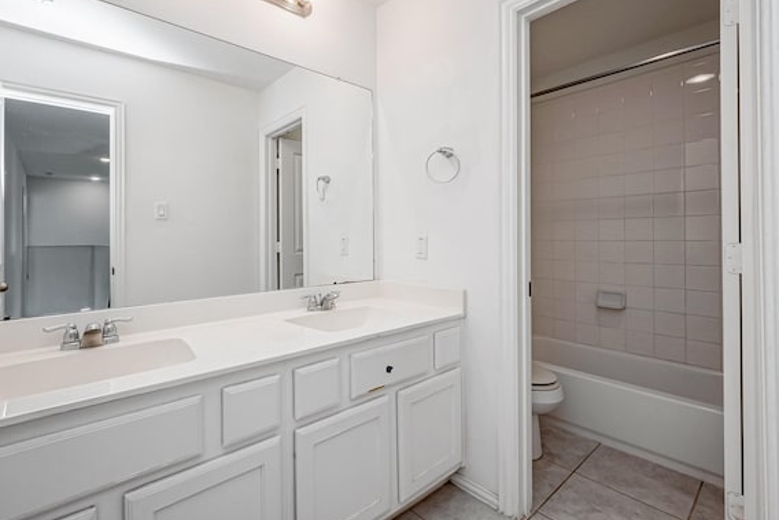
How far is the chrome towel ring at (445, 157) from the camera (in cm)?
178.2
